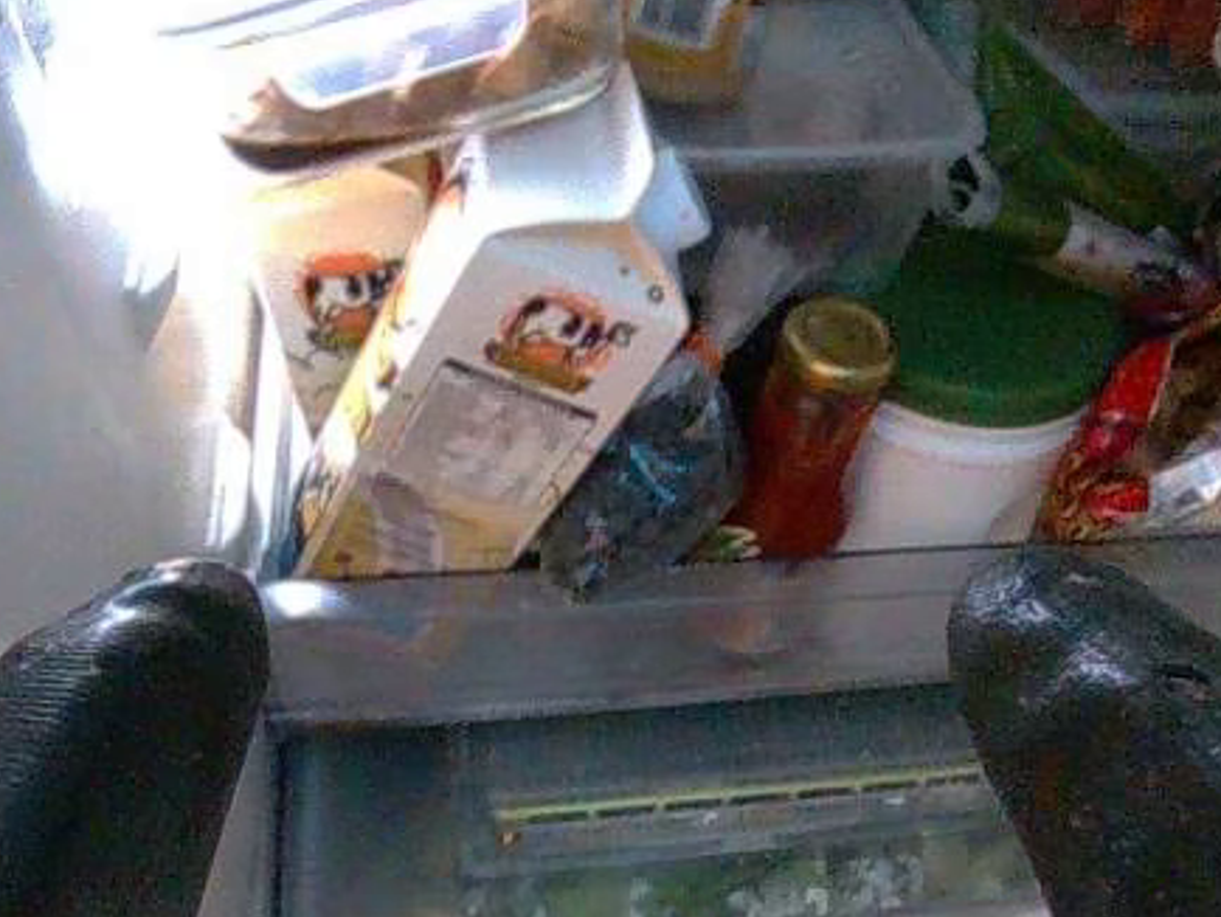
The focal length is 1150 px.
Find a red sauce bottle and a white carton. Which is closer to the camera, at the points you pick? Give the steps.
Red sauce bottle: pixel (836, 353), depth ≈ 36.2 cm
White carton: pixel (530, 322), depth ≈ 32.2 cm
Depths: 32.2 < 36.2
Closer: white carton
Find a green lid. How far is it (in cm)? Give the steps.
Position in the image: (1005, 344)
Edges: (881, 292), (1094, 396)
Apparent size = √((1094 - 881)² + (396 - 292)²) = 237 px
Physical size ≈ 8.0 cm
Distance = focal length · physical size / apparent size = 1150 · 8.0 / 237 = 38.8 cm
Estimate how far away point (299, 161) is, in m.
0.317
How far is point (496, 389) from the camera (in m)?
0.340
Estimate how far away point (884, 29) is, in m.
0.403
